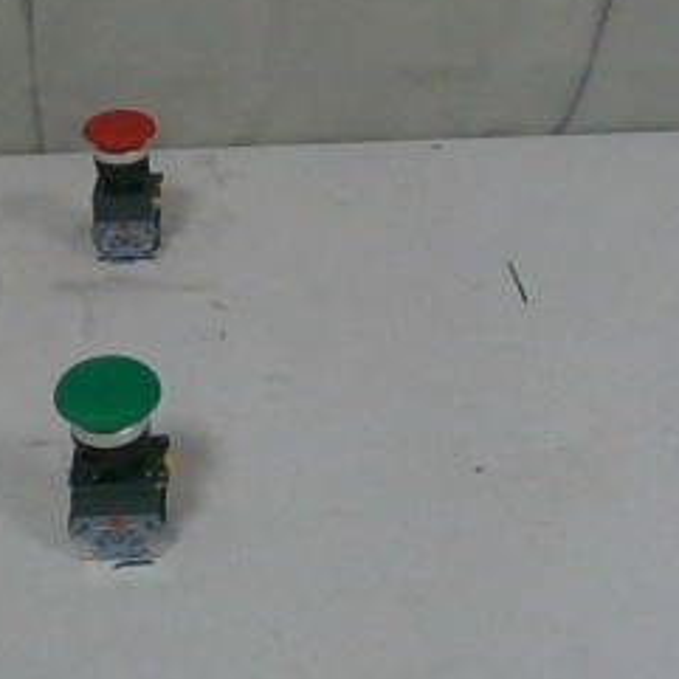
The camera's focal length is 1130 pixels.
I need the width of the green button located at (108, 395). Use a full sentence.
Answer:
Edge to edge, the green button located at (108, 395) spans 37 millimetres.
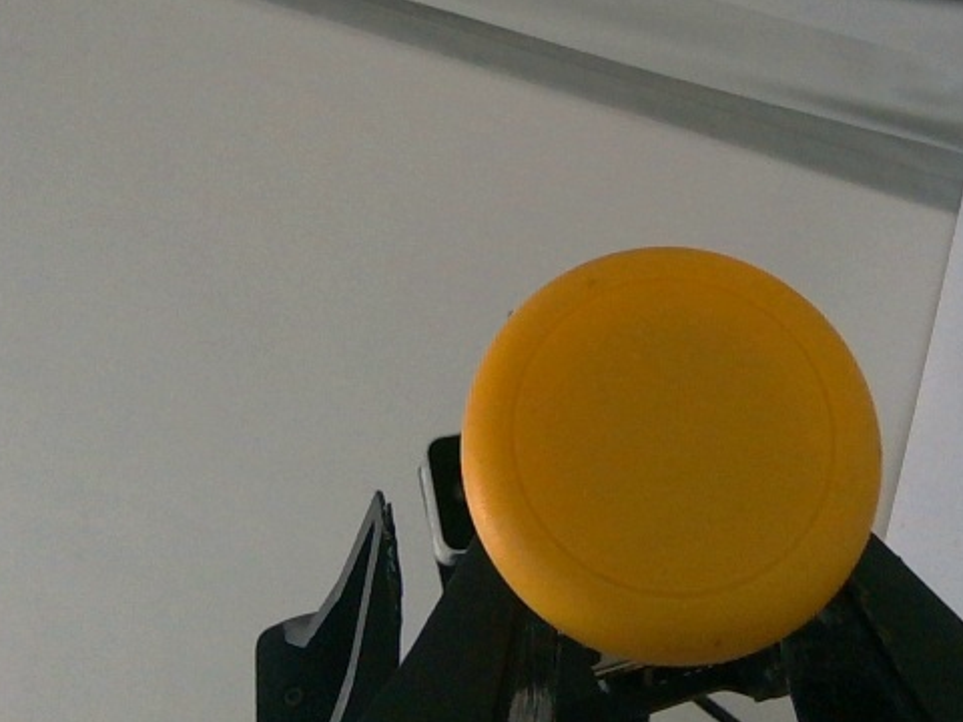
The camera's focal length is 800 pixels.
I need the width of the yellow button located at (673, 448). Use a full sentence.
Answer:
Edge to edge, the yellow button located at (673, 448) spans 37 millimetres.
